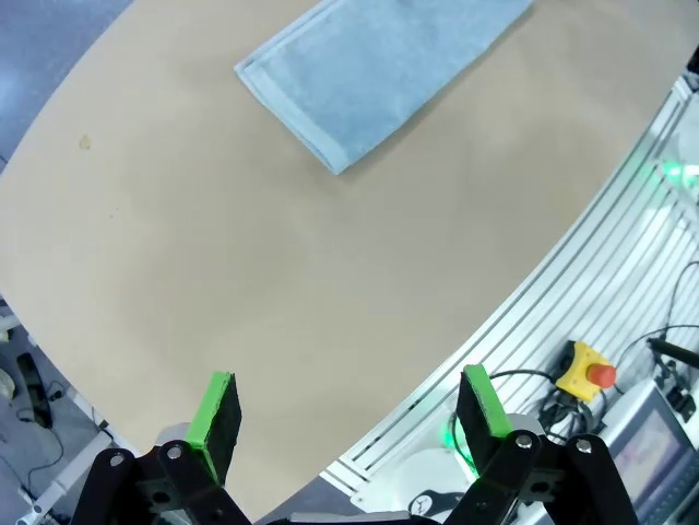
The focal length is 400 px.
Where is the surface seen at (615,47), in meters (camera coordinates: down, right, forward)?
(-0.313, 0.376, 0.399)

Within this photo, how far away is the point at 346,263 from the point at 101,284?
0.986 feet

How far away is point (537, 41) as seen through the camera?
397 millimetres

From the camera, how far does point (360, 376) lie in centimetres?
44.4

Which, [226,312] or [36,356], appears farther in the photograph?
[36,356]

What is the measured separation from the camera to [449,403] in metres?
0.600

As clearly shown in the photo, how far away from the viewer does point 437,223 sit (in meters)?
0.424

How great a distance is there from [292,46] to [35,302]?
0.465 meters

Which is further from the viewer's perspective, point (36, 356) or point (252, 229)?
point (36, 356)

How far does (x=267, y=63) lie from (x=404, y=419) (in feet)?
1.777

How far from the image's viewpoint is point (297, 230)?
0.420 m

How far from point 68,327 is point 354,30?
0.508 metres

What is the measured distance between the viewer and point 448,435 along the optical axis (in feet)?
1.983

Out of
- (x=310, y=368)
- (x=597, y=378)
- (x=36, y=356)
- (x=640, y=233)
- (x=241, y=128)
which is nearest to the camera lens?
(x=241, y=128)

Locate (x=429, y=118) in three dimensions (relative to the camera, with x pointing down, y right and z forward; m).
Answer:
(-0.168, 0.091, 0.409)

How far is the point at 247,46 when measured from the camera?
391 mm

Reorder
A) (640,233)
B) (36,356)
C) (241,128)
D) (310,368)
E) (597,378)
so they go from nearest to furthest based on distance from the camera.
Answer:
(241,128) → (310,368) → (597,378) → (640,233) → (36,356)

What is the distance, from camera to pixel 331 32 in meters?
0.391

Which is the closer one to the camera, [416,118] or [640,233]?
[416,118]

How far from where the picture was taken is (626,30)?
0.395 metres

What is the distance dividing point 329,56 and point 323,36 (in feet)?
0.087

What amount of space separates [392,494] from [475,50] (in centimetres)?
65.9

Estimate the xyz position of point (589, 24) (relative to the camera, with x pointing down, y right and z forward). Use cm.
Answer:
(-33.8, 33.2, 39.4)
